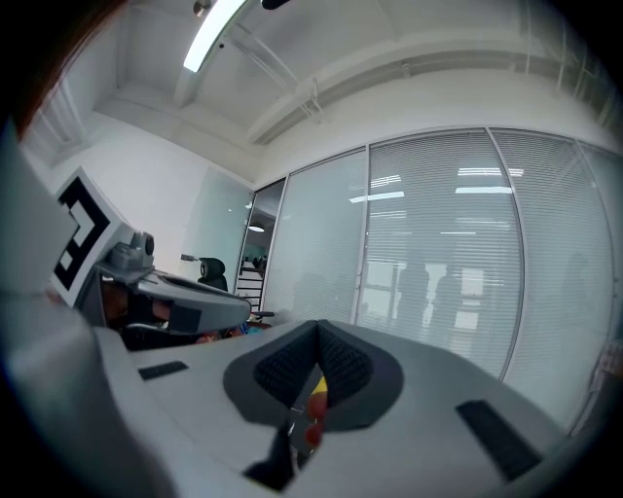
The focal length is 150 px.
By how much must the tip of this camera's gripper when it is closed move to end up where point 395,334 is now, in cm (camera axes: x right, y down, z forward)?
(52.3, 50.9, 68.1)

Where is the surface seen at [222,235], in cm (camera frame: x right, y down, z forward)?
(-147.2, -17.2, 209.7)

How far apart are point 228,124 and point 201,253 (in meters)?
2.407

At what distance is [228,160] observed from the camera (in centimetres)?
213.9

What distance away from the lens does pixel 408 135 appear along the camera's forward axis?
96.5 cm

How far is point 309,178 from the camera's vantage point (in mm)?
1632

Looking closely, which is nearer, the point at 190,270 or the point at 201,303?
the point at 201,303

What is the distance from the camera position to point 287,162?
200.2 cm

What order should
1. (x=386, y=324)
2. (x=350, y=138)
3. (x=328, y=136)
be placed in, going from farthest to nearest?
(x=328, y=136) → (x=350, y=138) → (x=386, y=324)

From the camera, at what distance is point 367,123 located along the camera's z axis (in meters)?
1.275

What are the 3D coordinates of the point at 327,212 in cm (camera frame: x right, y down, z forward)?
(11.7, -32.0, 134.6)

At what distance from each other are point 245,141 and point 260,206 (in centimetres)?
142.2

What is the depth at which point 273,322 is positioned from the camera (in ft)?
4.821

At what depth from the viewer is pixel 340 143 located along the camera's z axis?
4.752 ft

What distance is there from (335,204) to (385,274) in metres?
0.754

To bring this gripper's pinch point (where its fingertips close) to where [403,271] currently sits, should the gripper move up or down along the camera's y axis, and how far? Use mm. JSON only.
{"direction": "down", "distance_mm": 110}

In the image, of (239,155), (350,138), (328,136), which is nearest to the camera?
(350,138)

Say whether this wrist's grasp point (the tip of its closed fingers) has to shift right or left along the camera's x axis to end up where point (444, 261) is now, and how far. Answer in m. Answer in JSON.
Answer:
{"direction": "right", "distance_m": 0.788}

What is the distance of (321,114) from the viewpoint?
1754 mm

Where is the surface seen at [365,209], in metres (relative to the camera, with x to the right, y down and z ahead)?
(0.399, -0.294, 1.108)

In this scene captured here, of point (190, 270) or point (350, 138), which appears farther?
point (190, 270)

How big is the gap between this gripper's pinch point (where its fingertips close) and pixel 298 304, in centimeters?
131.6

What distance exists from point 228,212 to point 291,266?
5.087 ft

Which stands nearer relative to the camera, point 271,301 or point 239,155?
point 271,301

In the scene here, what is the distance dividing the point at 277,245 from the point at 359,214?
998 mm

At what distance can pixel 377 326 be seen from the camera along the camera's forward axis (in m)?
0.870

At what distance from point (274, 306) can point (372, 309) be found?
1.037 metres
